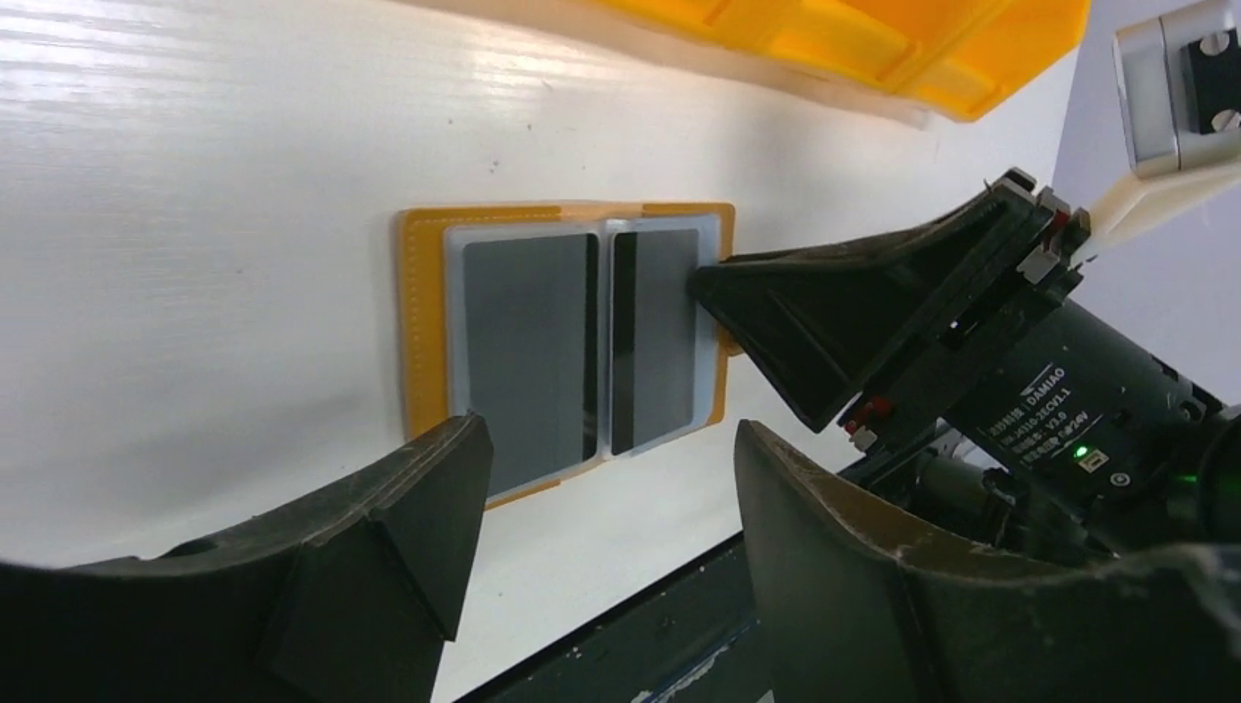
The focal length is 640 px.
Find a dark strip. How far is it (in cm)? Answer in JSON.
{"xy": [627, 240], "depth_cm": 23.4}
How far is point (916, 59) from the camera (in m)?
0.28
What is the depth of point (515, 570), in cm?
24.3
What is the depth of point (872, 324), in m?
0.22
